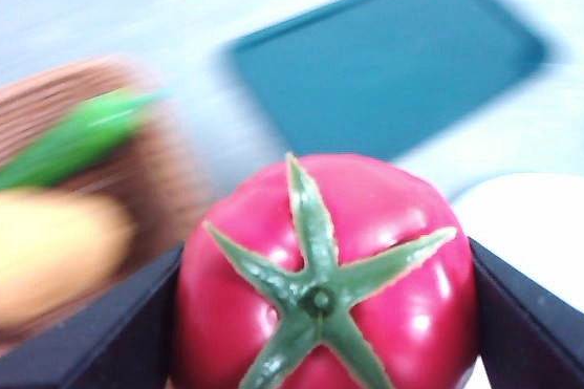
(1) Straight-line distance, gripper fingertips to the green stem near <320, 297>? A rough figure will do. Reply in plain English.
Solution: 1 inch away.
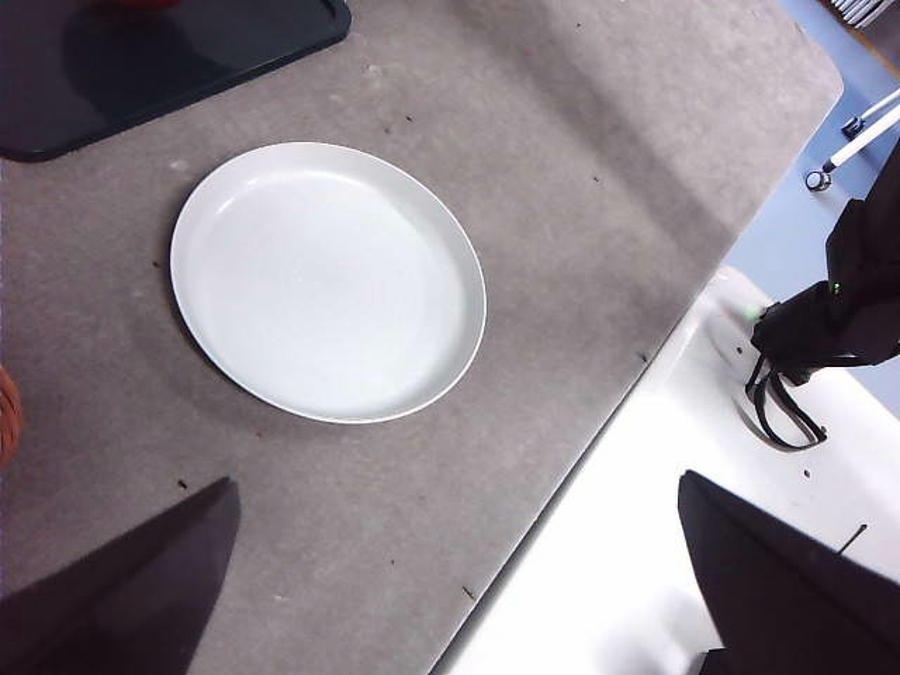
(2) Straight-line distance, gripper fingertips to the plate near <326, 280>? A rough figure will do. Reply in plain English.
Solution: 11 inches away.
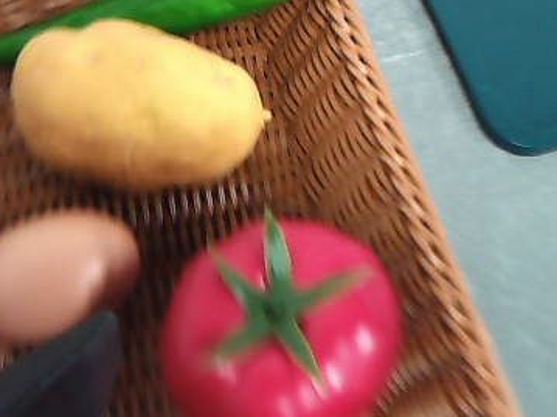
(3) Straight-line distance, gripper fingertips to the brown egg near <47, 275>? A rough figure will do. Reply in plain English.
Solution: 6 inches away.
